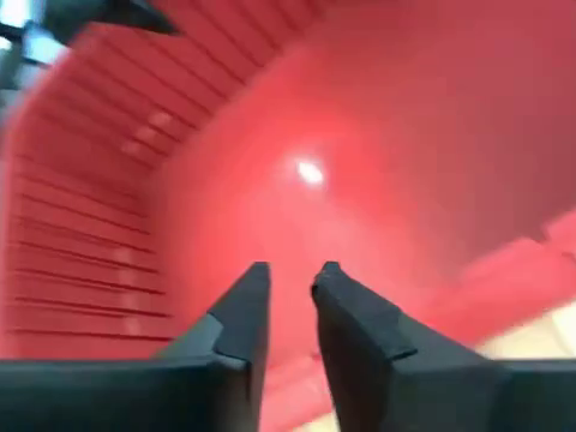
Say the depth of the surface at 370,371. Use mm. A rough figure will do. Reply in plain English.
The z-distance from the camera to the surface at 370,371 is 63 millimetres.
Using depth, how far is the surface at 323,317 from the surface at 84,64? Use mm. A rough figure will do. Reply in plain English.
The segment joining the surface at 323,317 and the surface at 84,64 has a length of 310 millimetres.
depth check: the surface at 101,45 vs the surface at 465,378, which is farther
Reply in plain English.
For the surface at 101,45 versus the surface at 465,378, the deeper object is the surface at 101,45.
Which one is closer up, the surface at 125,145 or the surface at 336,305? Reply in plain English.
Of the surface at 125,145 and the surface at 336,305, the camera is closer to the surface at 336,305.
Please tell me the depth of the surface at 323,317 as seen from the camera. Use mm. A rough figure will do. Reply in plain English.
The surface at 323,317 is at a depth of 87 millimetres.
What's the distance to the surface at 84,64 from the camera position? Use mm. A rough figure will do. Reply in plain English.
The camera's distance to the surface at 84,64 comes out to 302 millimetres.
